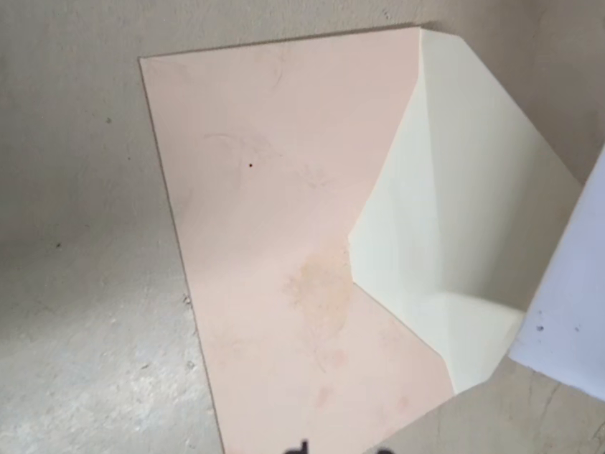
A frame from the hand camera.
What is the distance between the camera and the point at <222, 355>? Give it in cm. Its depth is about 17.7 centimetres.
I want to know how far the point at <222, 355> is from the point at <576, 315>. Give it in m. About 0.130 metres.
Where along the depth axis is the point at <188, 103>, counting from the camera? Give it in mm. 160 millimetres from the camera.
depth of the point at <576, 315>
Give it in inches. 6.8 inches or so.
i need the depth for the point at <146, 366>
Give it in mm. It's roughly 166 millimetres from the lens.
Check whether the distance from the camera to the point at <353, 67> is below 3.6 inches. no
